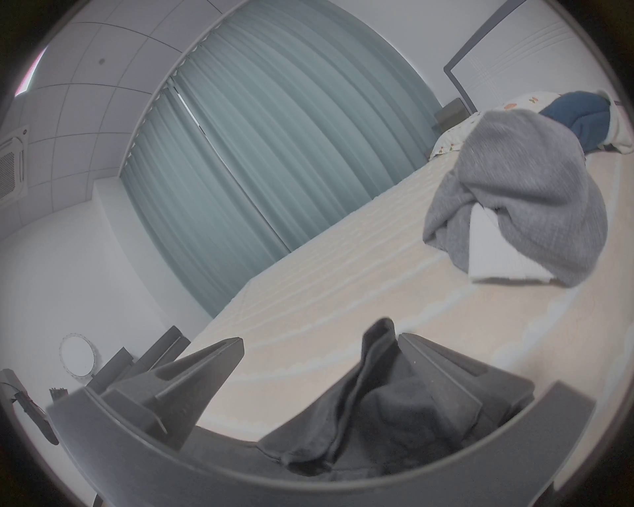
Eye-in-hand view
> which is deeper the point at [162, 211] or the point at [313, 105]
the point at [162, 211]
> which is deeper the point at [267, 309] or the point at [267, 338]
the point at [267, 309]
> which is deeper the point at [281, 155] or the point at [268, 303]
the point at [281, 155]
